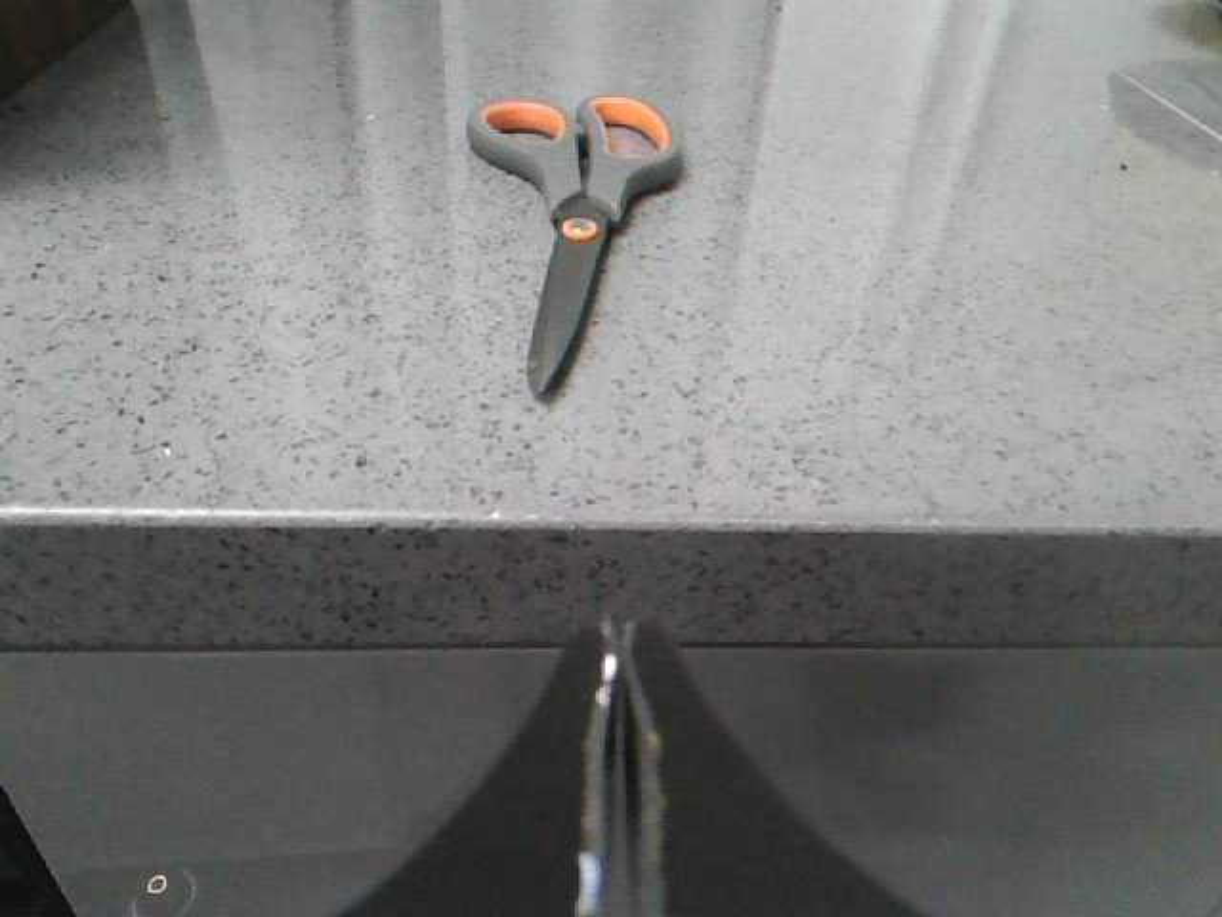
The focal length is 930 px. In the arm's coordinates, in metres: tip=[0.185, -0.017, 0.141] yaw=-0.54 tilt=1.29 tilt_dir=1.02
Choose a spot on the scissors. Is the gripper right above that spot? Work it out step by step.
Scissors: pixel (579, 201)
Going straight down, the gripper lands at: (615, 856)
Gap right in the image: about -0.008 m
Gap up in the image: about 0.214 m
Image right, in the arm's axes = (cos(yaw), sin(yaw)) = (cos(-0.54), sin(-0.54)) = (0.858, -0.514)
Image up, in the arm's axes = (-sin(yaw), cos(yaw)) = (0.514, 0.858)
Move = gap right * image right + gap up * image up = -0.008 * (0.858, -0.514) + 0.214 * (0.514, 0.858) = (0.103, 0.188) m
Goal = tip + move = (0.185, -0.017) + (0.103, 0.188) = (0.288, 0.171) m
Distance to move = sqrt(0.103^2 + 0.188^2) = 0.214 m
Lined up (within 0.02 m)? 0.214 >= 0.02, so no
